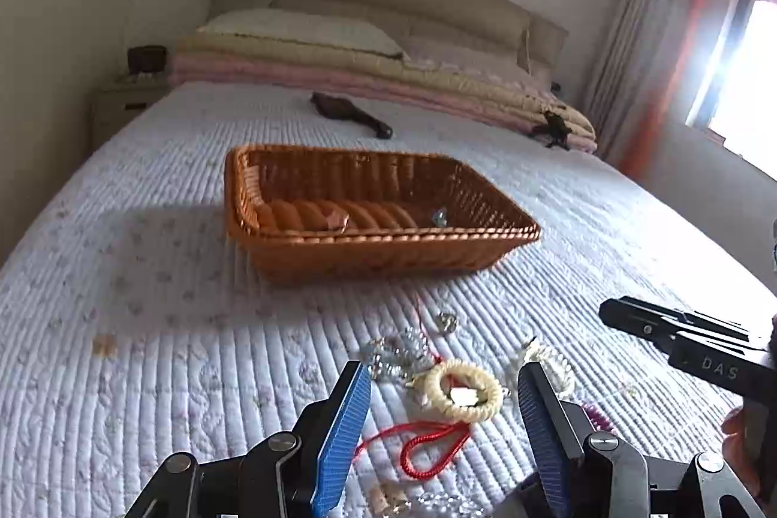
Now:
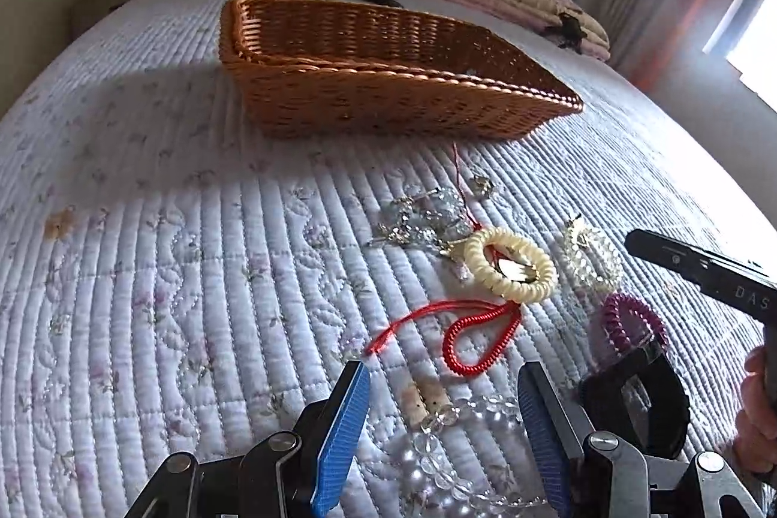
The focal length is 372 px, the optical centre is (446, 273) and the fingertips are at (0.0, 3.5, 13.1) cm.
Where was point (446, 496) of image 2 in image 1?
out of view
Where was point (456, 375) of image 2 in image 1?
[412, 479]
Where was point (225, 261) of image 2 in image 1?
[240, 391]
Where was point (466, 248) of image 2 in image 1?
[425, 380]
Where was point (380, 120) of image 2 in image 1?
[362, 269]
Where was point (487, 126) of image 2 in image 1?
[455, 263]
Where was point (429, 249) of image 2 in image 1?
[397, 381]
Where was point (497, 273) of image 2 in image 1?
[448, 401]
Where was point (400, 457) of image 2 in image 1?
out of view
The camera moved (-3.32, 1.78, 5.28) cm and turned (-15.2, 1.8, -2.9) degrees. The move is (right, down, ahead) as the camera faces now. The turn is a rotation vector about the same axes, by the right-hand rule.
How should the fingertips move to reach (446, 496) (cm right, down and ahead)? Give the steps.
Same point in image 1: out of view, so can't triangulate
Depth by eye: about 11.7 cm
Right of the camera: about 0.0 cm
Down from the camera: about 8.1 cm
Offset = (right, down, depth) - fingertips = (0.0, 8.1, 11.7) - (0.0, 3.5, 13.1) = (0.0, 4.6, -1.4) cm
Would the fingertips close on that exact spot? no
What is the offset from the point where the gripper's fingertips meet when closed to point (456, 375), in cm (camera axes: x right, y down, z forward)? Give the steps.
Same point in image 1: (412, 479)
Lens distortion: too large to triangulate
Depth by eye: about 15.2 cm
Right of the camera = (x - centre x) * depth / focal length = (456 - 446) * 15.2 / 372 = 0.4 cm
Down from the camera = (y - centre y) * depth / focal length = (375 - 273) * 15.2 / 372 = 4.2 cm
Offset = (right, down, depth) - fingertips = (0.4, 4.2, 15.2) - (0.0, 3.5, 13.1) = (0.4, 0.7, 2.1) cm
Would the fingertips close on that exact spot? no
